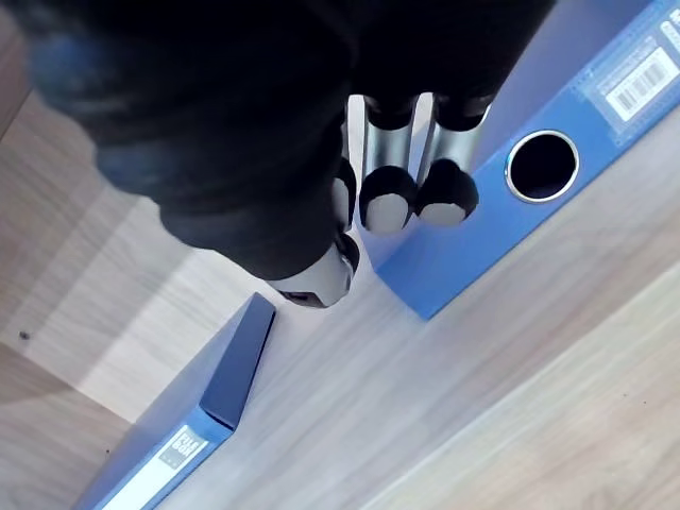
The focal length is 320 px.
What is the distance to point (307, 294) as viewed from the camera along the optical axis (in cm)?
9.5

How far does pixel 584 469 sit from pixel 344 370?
0.119m

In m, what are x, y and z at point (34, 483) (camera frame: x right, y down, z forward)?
(-0.315, 0.231, 0.328)

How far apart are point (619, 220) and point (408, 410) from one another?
10.0 centimetres

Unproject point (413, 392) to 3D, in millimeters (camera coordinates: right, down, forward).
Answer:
(33, 51, 129)

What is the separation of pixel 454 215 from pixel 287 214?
6.0cm

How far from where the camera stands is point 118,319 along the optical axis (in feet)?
1.396

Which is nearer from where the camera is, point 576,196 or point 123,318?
point 576,196

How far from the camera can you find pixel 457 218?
0.334 feet

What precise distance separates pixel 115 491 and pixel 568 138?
362 millimetres

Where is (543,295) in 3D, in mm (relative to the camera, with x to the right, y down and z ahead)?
(74, 10, 111)

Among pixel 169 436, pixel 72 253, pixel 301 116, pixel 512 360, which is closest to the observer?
pixel 301 116

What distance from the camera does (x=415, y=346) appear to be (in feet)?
0.484

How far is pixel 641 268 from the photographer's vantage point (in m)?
0.090

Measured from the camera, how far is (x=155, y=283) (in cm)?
41.4

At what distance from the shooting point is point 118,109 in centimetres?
4.6

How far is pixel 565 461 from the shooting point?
0.265 feet

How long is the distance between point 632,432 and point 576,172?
0.100 m

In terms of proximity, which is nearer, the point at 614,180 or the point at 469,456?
the point at 469,456

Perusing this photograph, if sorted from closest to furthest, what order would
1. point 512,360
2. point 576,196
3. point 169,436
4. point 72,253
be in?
point 512,360, point 576,196, point 169,436, point 72,253

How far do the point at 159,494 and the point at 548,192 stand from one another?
32.3 centimetres

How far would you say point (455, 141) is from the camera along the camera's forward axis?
0.340 ft

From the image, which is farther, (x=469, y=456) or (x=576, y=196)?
(x=576, y=196)
